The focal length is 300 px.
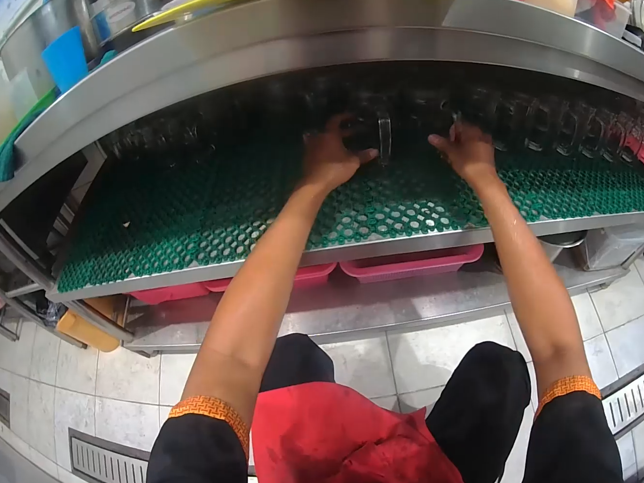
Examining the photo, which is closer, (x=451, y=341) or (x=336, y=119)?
(x=336, y=119)

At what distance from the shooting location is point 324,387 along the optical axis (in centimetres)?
51.2

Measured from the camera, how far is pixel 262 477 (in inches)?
16.78

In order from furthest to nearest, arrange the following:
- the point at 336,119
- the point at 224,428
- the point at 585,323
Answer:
1. the point at 585,323
2. the point at 336,119
3. the point at 224,428

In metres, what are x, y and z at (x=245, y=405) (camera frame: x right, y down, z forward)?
(-0.078, 0.152, 0.244)

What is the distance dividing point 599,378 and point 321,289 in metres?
0.991

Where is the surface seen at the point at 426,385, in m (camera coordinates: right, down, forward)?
(0.285, 0.407, 0.735)

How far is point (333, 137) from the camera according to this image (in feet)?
1.424

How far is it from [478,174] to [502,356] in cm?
33.5

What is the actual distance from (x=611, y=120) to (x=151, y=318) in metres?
1.386

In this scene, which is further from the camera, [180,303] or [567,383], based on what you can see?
[180,303]

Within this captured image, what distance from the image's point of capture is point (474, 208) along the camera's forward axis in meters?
0.428

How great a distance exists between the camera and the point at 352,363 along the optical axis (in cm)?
82.1

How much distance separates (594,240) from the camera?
2.005 feet

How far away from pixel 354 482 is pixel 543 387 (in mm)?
345

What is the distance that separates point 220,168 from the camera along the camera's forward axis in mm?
588

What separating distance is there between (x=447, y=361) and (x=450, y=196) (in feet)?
1.782

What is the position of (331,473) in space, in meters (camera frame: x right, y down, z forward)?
(-0.002, 0.393, 0.394)

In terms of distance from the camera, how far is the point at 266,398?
1.551 ft

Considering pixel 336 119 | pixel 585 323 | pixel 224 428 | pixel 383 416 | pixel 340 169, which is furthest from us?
pixel 585 323

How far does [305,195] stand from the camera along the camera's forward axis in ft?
1.278

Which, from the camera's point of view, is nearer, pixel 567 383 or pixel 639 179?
pixel 567 383

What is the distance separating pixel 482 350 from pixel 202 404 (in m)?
0.489
